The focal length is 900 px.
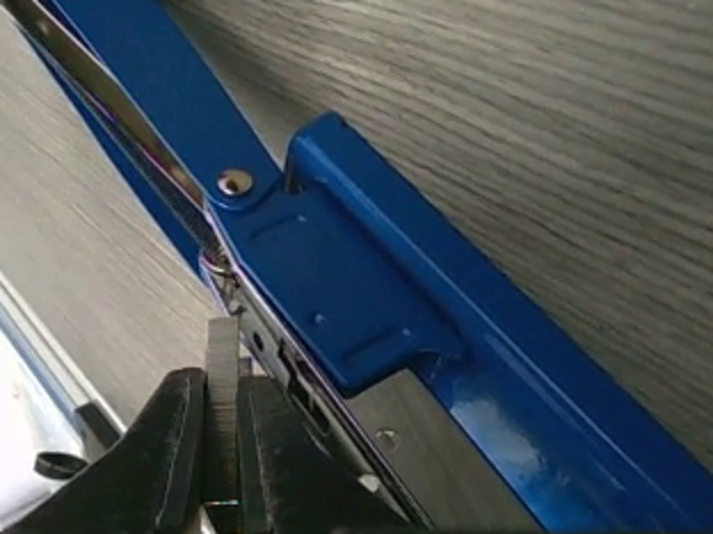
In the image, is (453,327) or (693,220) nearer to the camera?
(693,220)

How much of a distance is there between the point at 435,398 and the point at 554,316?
2.1cm

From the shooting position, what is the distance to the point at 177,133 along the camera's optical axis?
15.9cm

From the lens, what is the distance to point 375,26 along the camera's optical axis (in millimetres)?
141

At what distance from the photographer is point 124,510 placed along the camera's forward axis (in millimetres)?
85

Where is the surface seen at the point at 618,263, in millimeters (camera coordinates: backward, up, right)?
(-122, 0, 33)

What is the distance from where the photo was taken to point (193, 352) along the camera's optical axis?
10.93 inches

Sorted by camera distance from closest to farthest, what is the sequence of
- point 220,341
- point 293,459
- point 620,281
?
point 293,459 → point 620,281 → point 220,341

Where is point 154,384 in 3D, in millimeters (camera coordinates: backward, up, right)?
(-329, -44, -76)

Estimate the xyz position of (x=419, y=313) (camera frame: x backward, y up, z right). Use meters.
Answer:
(-0.141, -0.007, 0.009)

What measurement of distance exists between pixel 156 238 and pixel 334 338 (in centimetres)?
14.0

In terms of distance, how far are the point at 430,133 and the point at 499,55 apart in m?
0.021

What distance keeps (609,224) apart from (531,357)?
2.3 cm

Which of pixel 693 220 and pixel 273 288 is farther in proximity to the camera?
pixel 273 288

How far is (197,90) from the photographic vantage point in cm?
16.6

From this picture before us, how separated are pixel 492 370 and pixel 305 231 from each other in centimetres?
3.7

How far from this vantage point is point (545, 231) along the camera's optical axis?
0.130 metres

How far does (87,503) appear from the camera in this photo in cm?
8.7

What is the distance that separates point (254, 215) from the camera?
150mm

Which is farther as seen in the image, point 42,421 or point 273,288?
point 42,421

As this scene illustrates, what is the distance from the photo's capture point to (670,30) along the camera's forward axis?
102 millimetres

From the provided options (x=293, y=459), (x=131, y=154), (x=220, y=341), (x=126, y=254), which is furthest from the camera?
(x=126, y=254)
